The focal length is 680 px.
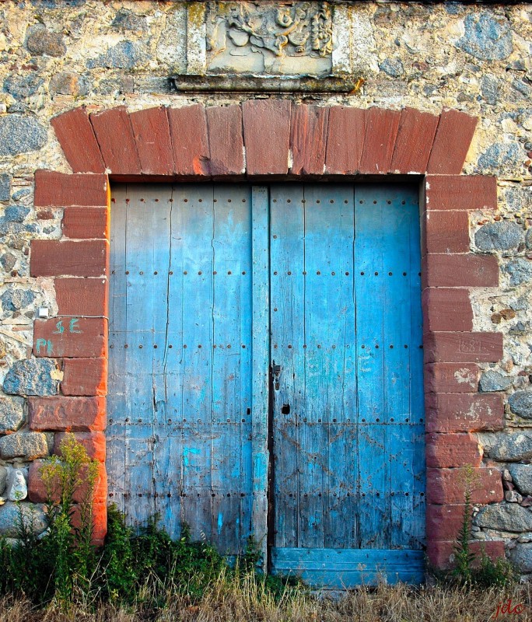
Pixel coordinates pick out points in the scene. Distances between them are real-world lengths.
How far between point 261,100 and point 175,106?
1.79 feet

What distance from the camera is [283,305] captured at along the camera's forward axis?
175 inches

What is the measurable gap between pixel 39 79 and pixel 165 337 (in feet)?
5.96

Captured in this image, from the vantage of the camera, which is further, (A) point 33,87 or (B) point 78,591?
(A) point 33,87

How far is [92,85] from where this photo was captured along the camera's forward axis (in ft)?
14.1

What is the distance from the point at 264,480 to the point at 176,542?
649 millimetres

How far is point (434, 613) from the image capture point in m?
3.58

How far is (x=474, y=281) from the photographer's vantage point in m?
4.22

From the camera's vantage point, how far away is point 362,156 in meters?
4.29

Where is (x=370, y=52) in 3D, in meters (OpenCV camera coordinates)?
(0.67, -1.67, 4.38)

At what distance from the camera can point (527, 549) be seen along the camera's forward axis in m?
4.05

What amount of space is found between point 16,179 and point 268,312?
5.88 ft

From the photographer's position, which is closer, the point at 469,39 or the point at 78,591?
the point at 78,591

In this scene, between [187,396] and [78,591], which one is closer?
[78,591]

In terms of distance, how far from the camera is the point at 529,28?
14.5 ft

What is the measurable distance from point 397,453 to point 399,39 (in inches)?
105

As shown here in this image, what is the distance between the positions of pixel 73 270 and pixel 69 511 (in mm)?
1439

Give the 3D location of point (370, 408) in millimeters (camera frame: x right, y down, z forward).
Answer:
(671, 626, 4363)

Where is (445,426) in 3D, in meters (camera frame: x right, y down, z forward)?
(1.08, 0.70, 4.11)

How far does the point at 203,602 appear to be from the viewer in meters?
3.67

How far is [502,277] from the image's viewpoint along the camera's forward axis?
13.9ft
